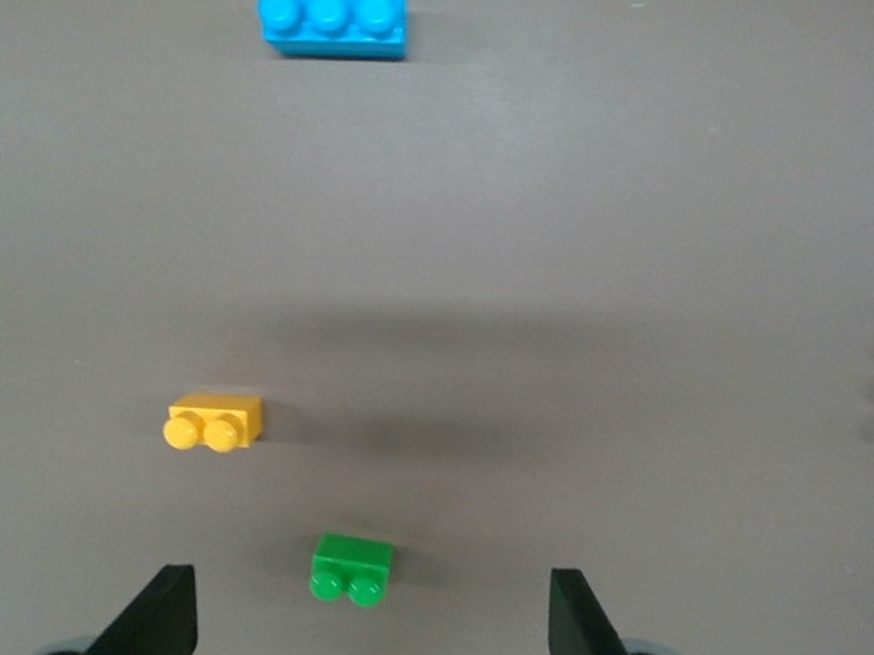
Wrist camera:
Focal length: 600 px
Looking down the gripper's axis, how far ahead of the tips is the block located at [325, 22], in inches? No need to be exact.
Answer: 10 in ahead.
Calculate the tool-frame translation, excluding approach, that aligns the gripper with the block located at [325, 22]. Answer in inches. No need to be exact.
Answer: In the end effector's frame, pointing the fingers straight at the block located at [325, 22] calls for a shift of 2 in to the left and 10 in up.
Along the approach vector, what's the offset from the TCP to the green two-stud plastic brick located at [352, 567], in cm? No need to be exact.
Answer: 31 cm from the fingertips.
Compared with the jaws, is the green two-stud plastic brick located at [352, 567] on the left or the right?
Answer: Left for the green two-stud plastic brick located at [352, 567].
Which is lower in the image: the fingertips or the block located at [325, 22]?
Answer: In the image, the fingertips appear lower than the block located at [325, 22].
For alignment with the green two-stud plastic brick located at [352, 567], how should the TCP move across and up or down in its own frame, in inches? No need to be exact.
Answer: To center the green two-stud plastic brick located at [352, 567] on the tool axis, the gripper moves 2 in to the left and 6 in down.
